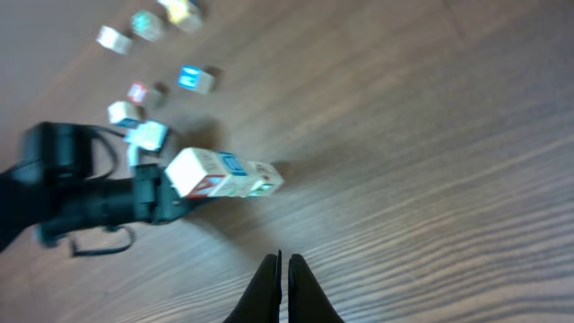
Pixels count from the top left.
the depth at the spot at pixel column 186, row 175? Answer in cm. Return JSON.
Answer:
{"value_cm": 23.4}
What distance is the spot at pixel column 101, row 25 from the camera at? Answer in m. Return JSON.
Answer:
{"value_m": 0.546}
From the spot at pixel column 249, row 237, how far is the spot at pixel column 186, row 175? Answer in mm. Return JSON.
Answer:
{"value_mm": 171}
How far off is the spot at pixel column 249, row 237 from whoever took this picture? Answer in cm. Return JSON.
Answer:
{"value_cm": 37.7}
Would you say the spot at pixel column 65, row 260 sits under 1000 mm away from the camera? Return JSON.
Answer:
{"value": true}
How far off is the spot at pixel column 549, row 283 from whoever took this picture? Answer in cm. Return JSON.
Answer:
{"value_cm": 25.0}
